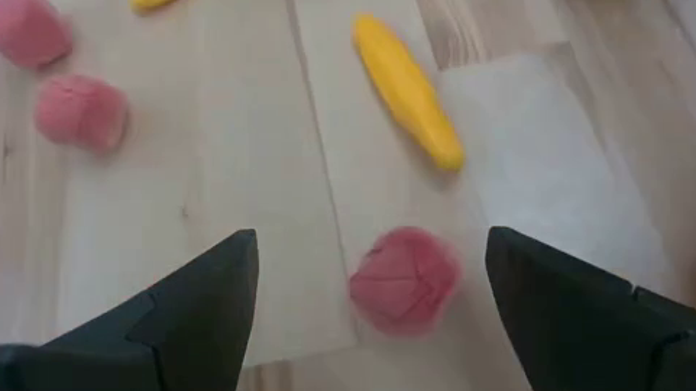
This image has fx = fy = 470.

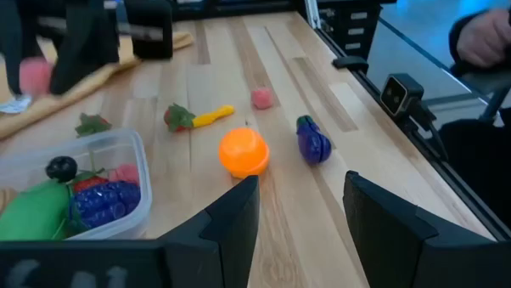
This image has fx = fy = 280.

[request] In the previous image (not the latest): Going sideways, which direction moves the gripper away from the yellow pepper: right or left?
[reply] Left.
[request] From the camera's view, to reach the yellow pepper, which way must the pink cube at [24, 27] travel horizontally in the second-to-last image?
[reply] Right.
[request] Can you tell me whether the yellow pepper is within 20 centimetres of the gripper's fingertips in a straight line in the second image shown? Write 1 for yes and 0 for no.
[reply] 0
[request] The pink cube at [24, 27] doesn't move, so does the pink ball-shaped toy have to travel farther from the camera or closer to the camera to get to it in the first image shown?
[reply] Farther.
